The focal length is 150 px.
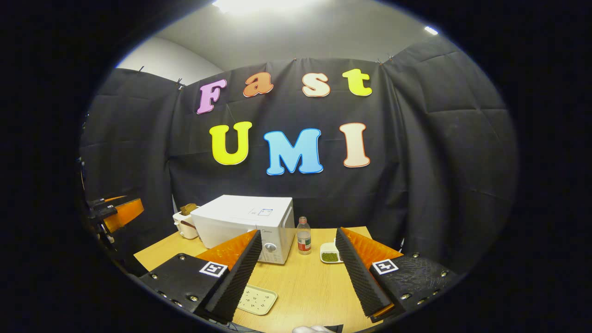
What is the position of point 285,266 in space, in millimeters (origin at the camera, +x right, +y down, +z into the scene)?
(-44, 424, 462)

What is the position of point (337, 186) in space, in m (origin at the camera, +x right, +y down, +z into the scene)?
(0.238, 0.109, 0.834)

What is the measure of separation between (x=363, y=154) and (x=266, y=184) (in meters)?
0.624

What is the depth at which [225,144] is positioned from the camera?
35.76 inches

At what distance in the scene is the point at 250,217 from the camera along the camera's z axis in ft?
1.506

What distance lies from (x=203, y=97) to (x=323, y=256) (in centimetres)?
145.9

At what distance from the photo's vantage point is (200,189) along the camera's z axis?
911 mm

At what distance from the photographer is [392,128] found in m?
0.755

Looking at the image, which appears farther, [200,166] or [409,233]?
[200,166]

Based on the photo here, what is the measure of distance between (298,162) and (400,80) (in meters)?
0.953

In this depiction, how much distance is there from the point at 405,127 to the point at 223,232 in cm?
109.2

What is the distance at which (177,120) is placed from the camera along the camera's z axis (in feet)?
2.857

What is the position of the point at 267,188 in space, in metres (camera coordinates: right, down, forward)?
(-0.186, 0.126, 0.900)

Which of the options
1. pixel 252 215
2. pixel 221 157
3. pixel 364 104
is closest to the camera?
pixel 252 215

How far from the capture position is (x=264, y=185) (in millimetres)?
901

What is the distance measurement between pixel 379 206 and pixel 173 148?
1.532m

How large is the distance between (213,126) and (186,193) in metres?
0.605

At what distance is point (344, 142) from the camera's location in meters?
0.821

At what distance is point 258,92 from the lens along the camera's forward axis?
0.870 metres

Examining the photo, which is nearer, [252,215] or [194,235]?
[252,215]

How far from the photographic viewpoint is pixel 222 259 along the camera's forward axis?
3.12 inches

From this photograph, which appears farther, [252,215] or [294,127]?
[294,127]

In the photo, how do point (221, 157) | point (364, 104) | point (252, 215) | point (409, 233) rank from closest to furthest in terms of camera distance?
point (252, 215)
point (409, 233)
point (364, 104)
point (221, 157)
